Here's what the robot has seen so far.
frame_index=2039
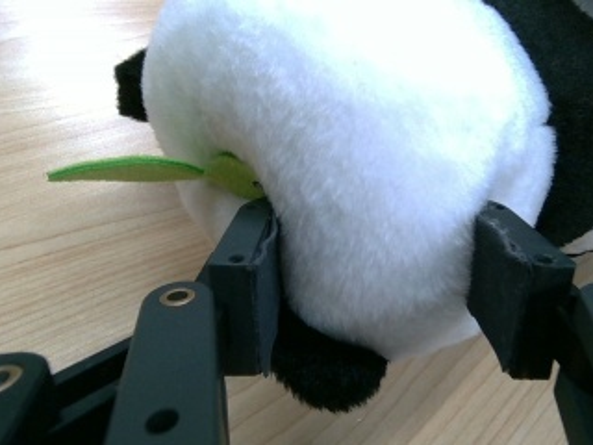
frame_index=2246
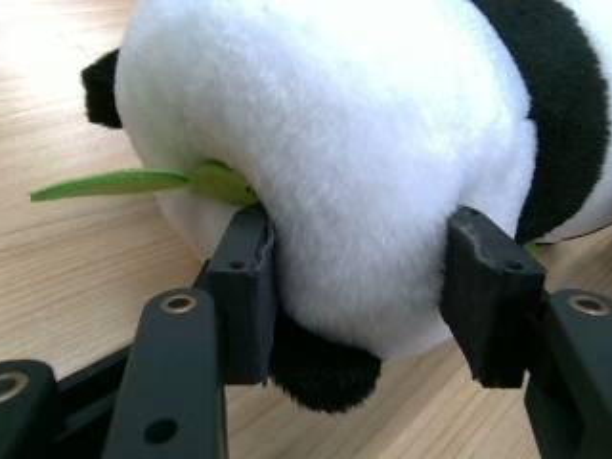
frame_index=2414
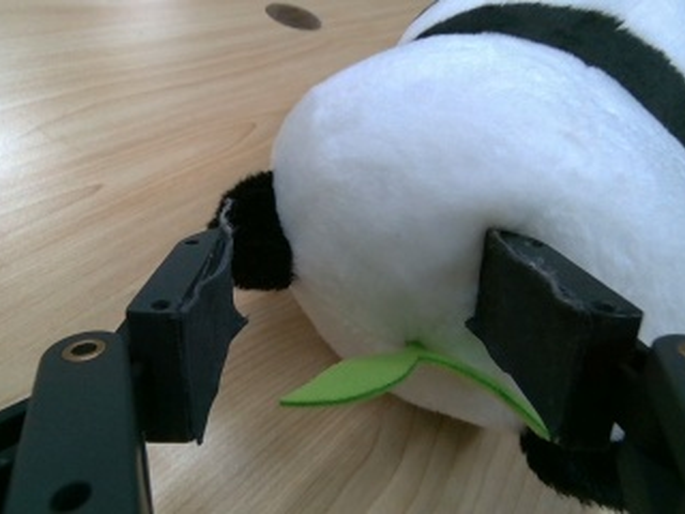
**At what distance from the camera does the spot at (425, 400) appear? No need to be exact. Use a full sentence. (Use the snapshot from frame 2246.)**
The distance between the lens and the spot at (425, 400) is 6 inches.

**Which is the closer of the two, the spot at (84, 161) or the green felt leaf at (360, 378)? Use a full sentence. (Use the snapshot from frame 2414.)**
Comparing the spot at (84, 161) and the green felt leaf at (360, 378), the smaller distance from the camera belongs to the green felt leaf at (360, 378).

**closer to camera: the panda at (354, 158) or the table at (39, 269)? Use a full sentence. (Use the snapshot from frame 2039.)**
Depth-wise, of the panda at (354, 158) and the table at (39, 269), the nearer is the panda.

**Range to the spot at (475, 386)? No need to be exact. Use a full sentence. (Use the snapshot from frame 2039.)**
The range from the camera to the spot at (475, 386) is 6 inches.

